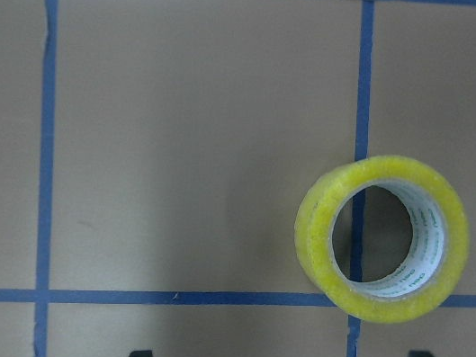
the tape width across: 11.6 centimetres
